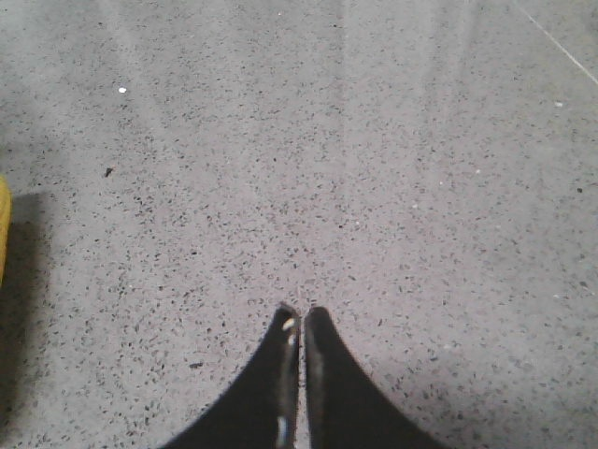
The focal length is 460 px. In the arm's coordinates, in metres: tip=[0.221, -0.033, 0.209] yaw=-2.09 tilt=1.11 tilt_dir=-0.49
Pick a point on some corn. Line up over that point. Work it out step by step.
Corn: at (3, 225)
Going straight down, the gripper lands: below the image
Offset right in the image ≈ -0.165 m
Offset up in the image ≈ 0.111 m
Image right, in the arm's axes = (cos(yaw), sin(yaw)) = (cos(-2.09), sin(-2.09)) = (-0.496, -0.868)
Image up, in the arm's axes = (-sin(yaw), cos(yaw)) = (0.868, -0.496)
Move = offset right × image right + offset up × image up = -0.165 × (-0.496, -0.868) + 0.111 × (0.868, -0.496) = (0.178, 0.088) m
New position = tip + move = (0.221, -0.033) + (0.178, 0.088) = (0.399, 0.055) m
Length of the move = √(0.178² + 0.088²) = 0.199 m
Lined up to begin with (within 0.02 m)? 0.199 ≥ 0.02, so no
